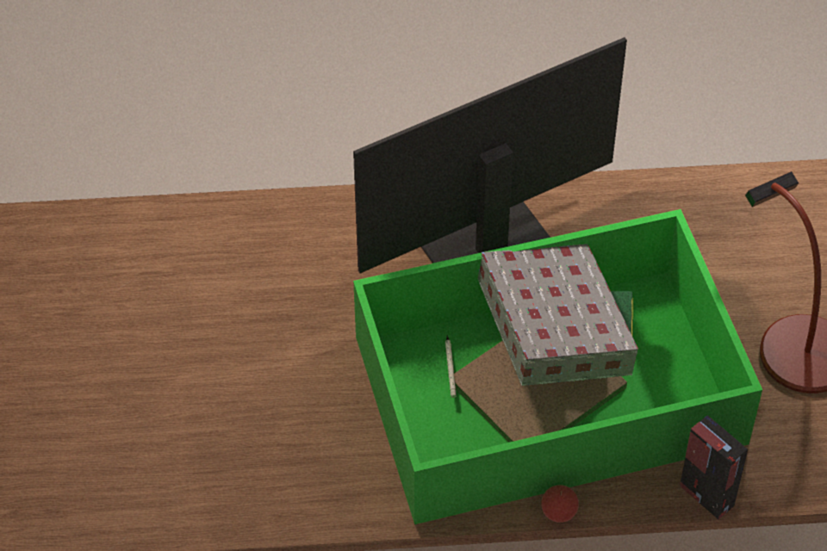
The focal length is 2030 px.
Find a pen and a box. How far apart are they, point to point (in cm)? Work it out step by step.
Pen: pixel (450, 368), depth ≈ 356.3 cm
Box: pixel (556, 315), depth ≈ 341.8 cm
Offset across the image ≈ 20.0 cm
Depth offset = 356.3 − 341.8 = 14.5 cm
Distance = √(offset across the image² + depth offset²) = √(20.0² + 14.5²) = 24.7 cm
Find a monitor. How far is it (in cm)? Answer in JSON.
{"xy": [487, 163], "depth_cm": 352.0}
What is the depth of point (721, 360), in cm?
351.2
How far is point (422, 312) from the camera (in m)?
3.611
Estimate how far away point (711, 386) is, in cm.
357.0
